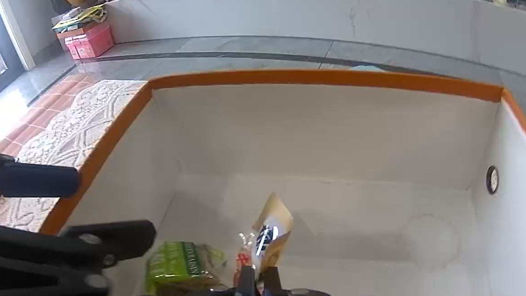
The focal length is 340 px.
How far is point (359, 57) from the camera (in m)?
1.32
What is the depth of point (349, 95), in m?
0.24
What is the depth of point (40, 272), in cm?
8.0
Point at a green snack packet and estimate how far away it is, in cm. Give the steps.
Location: (180, 268)
Edges: (146, 270), (221, 278)
Apparent size = √((221 - 146)² + (278 - 270)²) = 75 px
Physical size ≈ 5.2 cm
Depth = focal length × physical size / apparent size = 340 × 5.2 / 75 = 23.6 cm
